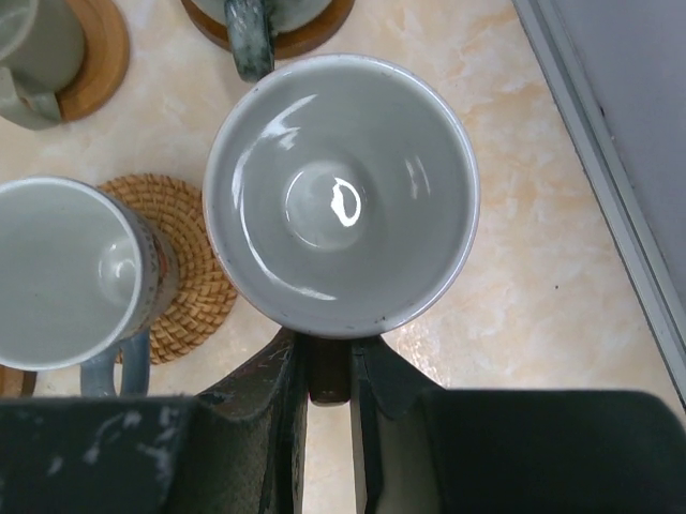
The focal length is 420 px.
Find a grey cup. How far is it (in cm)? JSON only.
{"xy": [341, 193], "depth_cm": 12.5}
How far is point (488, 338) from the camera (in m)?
0.249
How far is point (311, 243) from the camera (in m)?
0.125
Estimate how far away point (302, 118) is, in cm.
10.9
